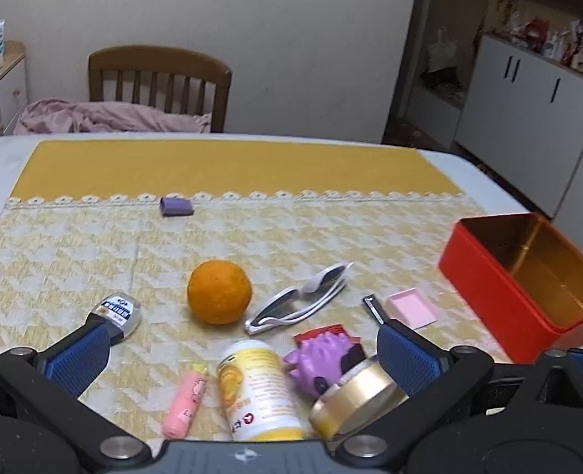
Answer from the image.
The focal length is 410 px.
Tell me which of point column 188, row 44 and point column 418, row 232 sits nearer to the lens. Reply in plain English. Point column 418, row 232.
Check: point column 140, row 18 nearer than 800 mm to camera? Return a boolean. False
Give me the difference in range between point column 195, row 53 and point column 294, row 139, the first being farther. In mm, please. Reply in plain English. Point column 195, row 53 sits 354 mm further back.
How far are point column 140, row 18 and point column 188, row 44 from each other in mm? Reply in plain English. Around 173 mm.
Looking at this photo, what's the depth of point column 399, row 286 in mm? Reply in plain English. Depth: 442 mm.
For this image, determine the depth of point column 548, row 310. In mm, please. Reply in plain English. It's roughly 469 mm from the lens.
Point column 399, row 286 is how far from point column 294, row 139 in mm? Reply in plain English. I get 370 mm.
